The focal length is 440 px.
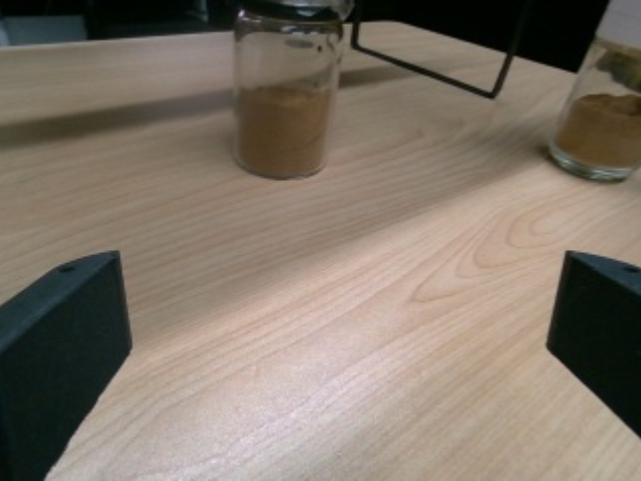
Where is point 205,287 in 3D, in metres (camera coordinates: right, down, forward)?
(-0.063, 0.026, 0.233)

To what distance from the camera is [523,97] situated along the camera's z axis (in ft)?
1.98

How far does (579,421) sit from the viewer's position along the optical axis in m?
0.20

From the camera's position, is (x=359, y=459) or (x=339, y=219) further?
(x=339, y=219)

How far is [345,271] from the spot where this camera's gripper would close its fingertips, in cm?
14.8

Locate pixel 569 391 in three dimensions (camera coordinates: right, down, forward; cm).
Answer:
(11.6, 7.1, 20.9)

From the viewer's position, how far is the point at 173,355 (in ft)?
0.64

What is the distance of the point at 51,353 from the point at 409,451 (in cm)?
15.1

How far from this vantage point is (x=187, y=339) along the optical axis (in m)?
0.20

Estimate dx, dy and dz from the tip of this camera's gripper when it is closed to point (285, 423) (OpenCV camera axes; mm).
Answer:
(-18, 68, 63)

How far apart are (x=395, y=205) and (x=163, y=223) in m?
0.17

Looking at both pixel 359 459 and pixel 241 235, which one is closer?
pixel 359 459

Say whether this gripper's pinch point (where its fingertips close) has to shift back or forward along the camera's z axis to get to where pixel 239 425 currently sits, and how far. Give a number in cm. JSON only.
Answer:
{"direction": "forward", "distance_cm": 6.0}

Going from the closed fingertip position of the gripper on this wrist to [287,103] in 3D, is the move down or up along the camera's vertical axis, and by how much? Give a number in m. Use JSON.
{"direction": "up", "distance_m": 0.107}

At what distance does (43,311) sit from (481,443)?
0.18m

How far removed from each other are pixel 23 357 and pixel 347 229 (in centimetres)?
24.5

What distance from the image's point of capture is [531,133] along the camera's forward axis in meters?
0.49

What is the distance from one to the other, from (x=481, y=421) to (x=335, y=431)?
0.211 ft

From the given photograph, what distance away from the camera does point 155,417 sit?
0.17 meters

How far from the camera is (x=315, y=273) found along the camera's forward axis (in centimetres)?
25.5

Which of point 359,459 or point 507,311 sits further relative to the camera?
point 507,311

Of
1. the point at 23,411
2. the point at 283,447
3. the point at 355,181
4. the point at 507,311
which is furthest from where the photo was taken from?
the point at 355,181

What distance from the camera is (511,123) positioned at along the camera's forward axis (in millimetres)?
509

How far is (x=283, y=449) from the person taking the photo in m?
0.17

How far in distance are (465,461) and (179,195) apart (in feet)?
0.77

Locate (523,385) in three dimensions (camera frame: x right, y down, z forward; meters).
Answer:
(0.095, 0.068, 0.209)

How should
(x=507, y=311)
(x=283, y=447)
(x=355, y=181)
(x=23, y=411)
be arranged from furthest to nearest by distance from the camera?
(x=355, y=181), (x=507, y=311), (x=283, y=447), (x=23, y=411)
